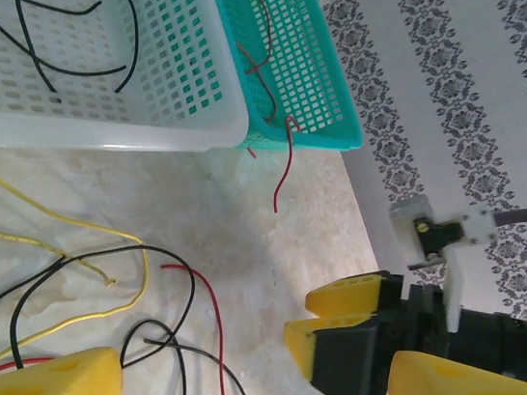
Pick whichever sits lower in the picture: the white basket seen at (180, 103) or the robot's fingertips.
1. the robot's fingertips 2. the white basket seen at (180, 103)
1
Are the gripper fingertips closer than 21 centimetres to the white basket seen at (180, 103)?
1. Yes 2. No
2
